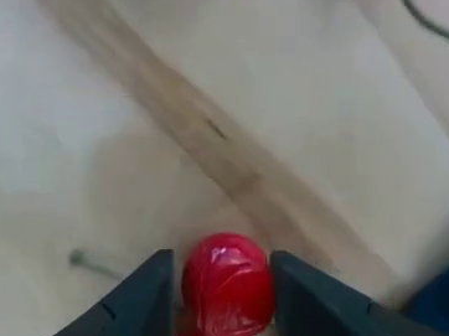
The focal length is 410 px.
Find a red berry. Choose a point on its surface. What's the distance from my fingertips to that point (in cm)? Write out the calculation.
Where the fingertips would meet: at (233, 266), depth ≈ 10.9 cm
Red berry: at (227, 279), depth ≈ 9.6 cm
Ahead = object depth - fingertip depth = 9.6 - 10.9 = -1.3 cm
Right of the fingertips ≈ -0.3 cm
Down from the fingertips ≈ 0.1 cm
Straight-line distance = sqrt(ahead^2 + right^2 + down^2) = sqrt((-1.3)^2 + (-0.3)^2 + 0.1^2) = 1.3 cm
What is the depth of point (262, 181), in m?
0.109
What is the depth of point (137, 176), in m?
0.108
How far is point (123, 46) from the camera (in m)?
0.100
